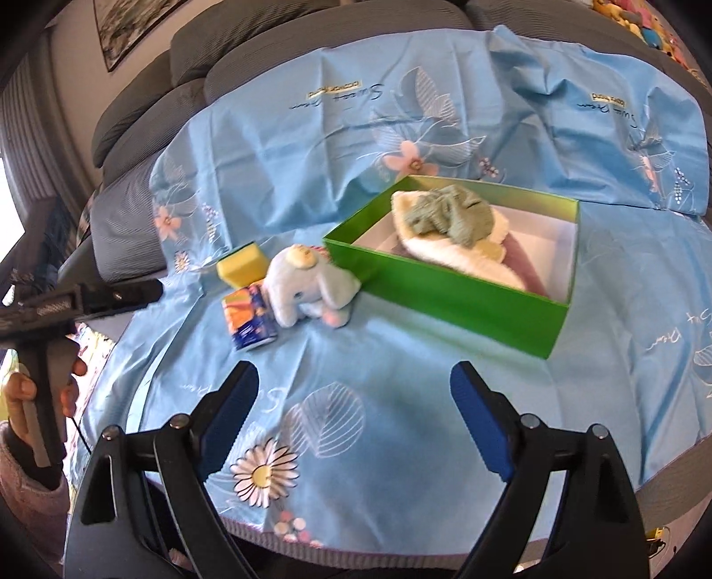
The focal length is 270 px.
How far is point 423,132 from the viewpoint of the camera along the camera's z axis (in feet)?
1.20

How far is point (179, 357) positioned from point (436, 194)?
42.1 centimetres

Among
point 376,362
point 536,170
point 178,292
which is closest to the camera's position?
point 376,362

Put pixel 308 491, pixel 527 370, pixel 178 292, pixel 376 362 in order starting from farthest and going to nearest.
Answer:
pixel 178 292
pixel 376 362
pixel 527 370
pixel 308 491

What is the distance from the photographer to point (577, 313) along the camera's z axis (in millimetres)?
228

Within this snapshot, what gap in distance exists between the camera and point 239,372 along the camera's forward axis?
98 mm

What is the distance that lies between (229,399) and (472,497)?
0.598 ft

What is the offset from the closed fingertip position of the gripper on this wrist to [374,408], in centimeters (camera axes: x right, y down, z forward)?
(1.3, 6.5, 9.1)

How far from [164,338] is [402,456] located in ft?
1.41

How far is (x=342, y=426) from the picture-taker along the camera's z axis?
216mm

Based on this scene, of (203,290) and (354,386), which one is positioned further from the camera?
(203,290)

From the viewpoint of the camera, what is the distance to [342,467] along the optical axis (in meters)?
0.19

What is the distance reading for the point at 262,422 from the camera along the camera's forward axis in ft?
0.78

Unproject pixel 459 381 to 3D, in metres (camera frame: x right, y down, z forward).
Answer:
(0.041, 0.037, 0.100)

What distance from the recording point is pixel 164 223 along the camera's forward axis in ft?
1.78

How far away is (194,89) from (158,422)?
2.732 ft

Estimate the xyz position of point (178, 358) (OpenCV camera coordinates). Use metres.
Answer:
(-0.274, 0.104, 0.343)

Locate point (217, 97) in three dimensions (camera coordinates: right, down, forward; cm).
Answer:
(-37.3, -51.3, 52.0)

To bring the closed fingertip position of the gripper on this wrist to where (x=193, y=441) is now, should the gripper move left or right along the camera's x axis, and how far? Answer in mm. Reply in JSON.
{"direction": "left", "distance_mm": 49}

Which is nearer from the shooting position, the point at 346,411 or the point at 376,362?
the point at 346,411

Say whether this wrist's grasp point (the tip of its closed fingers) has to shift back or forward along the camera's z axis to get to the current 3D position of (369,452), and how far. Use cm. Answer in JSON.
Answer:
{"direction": "forward", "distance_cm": 6.4}

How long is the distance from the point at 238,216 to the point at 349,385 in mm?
444

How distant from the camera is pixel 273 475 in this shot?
193mm

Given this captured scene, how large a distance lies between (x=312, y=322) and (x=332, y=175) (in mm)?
260

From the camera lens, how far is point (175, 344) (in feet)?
1.20

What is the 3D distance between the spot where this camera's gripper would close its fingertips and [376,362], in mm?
133

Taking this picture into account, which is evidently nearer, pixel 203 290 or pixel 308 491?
pixel 308 491
